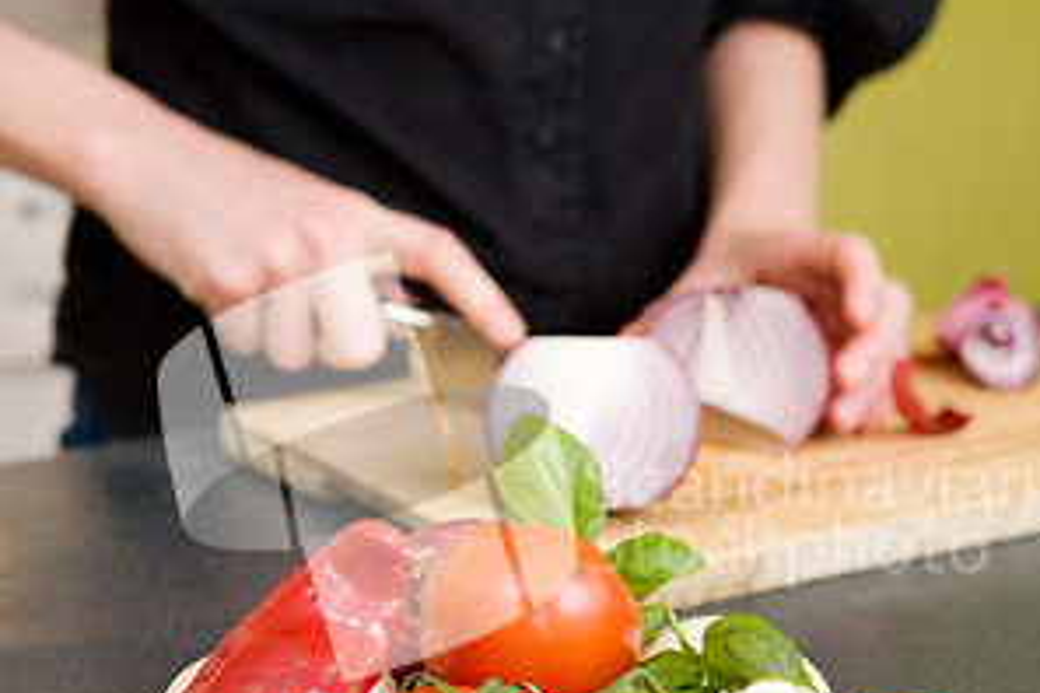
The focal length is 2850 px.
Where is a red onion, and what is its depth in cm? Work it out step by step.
Pixel: (604, 407)
Edges: (502, 362), (695, 449)
Span in pixels = sqrt((695 - 502)^2 + (449 - 362)^2) = 212 px
Physical span: about 7.6 cm
Depth = focal length * physical span / span in pixels = 2850 * 7.6 / 212 = 102.2 cm
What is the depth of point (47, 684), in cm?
87.2
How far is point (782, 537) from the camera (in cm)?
98.9
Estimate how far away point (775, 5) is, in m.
1.361
